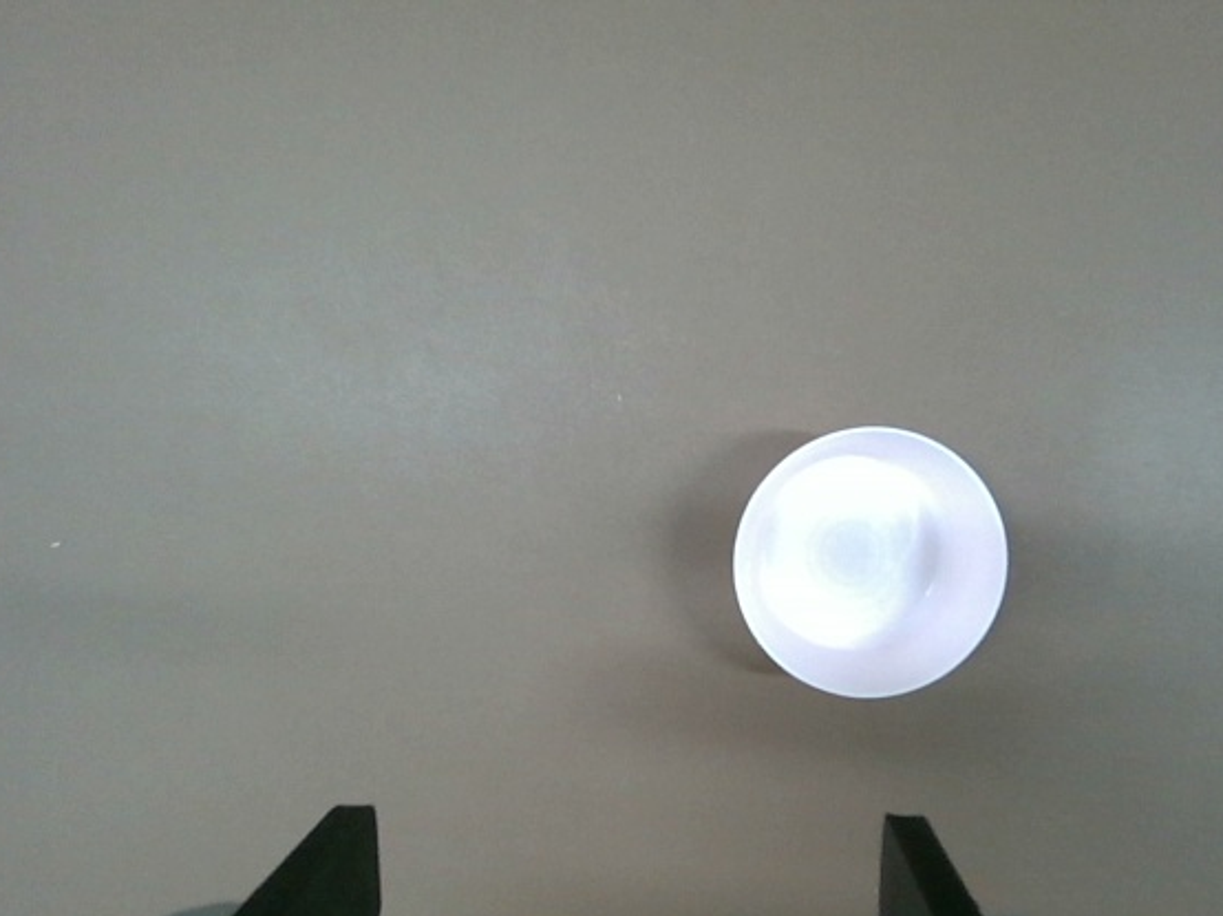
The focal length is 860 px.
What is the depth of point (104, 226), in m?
0.397
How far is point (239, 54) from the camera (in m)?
0.391
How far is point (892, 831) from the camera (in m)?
0.143
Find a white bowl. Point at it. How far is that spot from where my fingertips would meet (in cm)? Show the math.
Where the fingertips would meet: pixel (630, 862), depth ≈ 16.4 cm
White bowl: pixel (870, 539), depth ≈ 41.0 cm
Forward = object depth − fingertip depth = 41.0 − 16.4 = 24.6 cm
Right of the fingertips ≈ 9.9 cm
Down from the fingertips ≈ -6.2 cm
Total distance = √(forward² + right² + down²) = √(24.6² + 9.9² + (-6.2)²) = 27.2 cm
